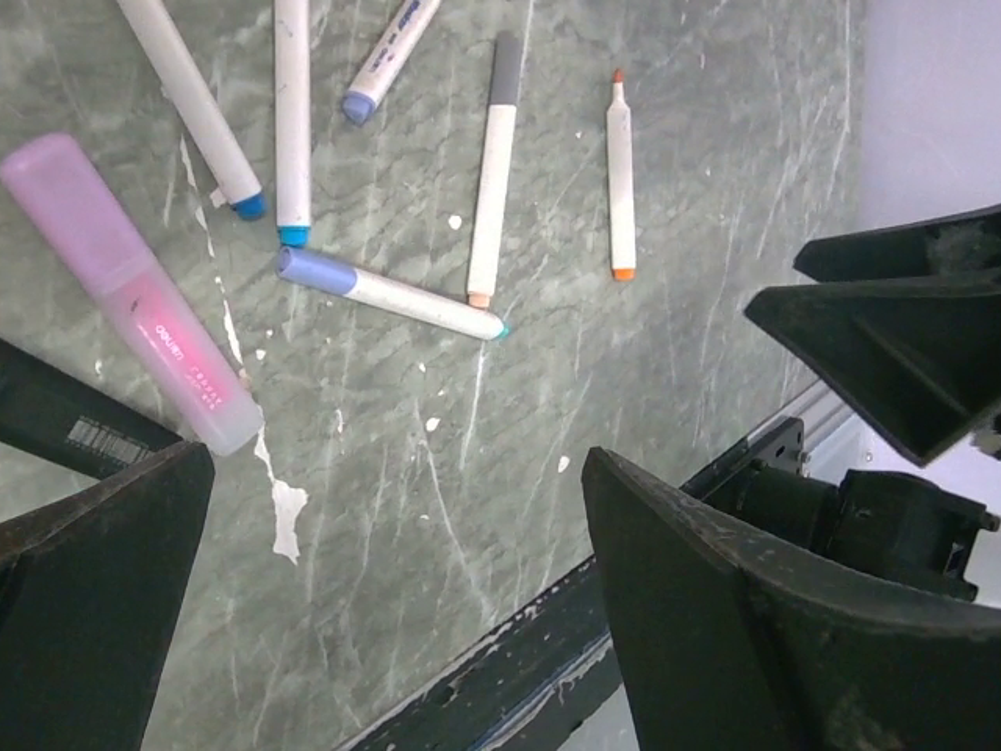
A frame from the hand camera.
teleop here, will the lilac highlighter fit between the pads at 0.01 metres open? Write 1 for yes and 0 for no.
0
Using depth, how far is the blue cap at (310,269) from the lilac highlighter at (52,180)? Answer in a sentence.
I'd say 0.093 metres.
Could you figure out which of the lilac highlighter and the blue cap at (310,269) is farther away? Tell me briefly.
Looks like the blue cap.
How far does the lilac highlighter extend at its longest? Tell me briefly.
0.117 metres or so.
